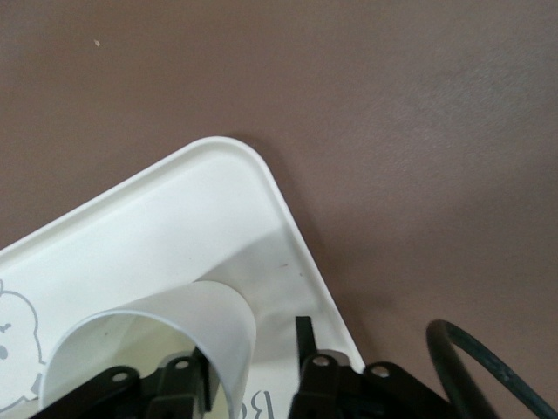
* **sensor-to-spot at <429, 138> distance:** 18.2 cm.
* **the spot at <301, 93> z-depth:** 19.2 cm.
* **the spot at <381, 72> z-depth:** 18.4 cm.
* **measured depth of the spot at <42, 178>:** 22.0 cm.
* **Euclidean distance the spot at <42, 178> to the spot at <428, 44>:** 25.0 cm.
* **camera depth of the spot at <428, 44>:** 18.0 cm.
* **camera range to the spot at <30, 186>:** 22.2 cm.
